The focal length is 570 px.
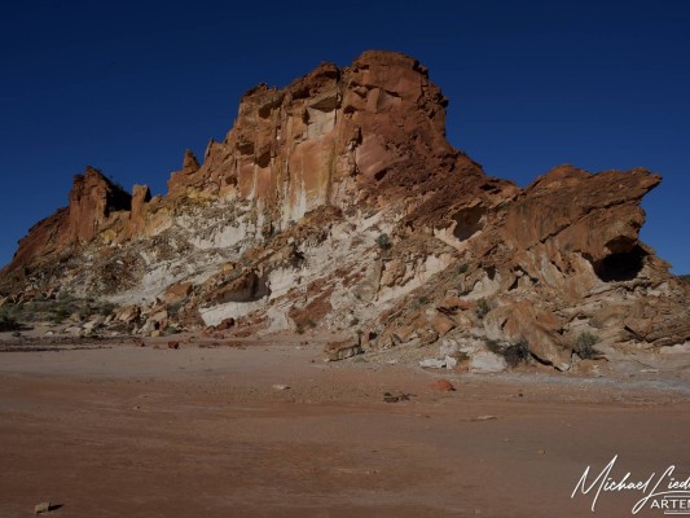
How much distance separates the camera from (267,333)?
94.4 feet

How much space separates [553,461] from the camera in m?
6.00

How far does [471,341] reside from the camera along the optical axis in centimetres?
1537

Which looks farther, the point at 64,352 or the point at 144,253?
the point at 144,253

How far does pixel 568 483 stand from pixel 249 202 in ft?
146

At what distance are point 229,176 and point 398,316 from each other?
107 ft

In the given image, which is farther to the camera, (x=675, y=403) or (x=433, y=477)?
(x=675, y=403)

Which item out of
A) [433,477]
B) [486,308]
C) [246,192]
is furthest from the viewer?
[246,192]

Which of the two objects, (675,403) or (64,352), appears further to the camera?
(64,352)

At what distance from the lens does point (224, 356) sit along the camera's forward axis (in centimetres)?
1929

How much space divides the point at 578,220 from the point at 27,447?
14.5 meters

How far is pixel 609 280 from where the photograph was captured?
15348 mm

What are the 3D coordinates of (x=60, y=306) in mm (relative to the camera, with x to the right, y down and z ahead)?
(-23171, 3837, 46131)

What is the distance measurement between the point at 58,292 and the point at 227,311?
96.3 feet

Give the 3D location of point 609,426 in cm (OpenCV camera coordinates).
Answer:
(355, 225, 774)

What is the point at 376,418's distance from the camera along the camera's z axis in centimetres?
865

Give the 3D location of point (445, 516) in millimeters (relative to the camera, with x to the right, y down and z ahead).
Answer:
(778, 1982, 4419)

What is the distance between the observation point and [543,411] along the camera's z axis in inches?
357

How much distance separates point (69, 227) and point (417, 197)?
53.1 m

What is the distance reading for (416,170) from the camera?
34.0 m

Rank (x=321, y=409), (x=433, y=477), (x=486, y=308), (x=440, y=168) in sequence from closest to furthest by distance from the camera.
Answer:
(x=433, y=477), (x=321, y=409), (x=486, y=308), (x=440, y=168)

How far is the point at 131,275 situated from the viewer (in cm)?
5054

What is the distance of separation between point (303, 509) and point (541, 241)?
48.3 feet
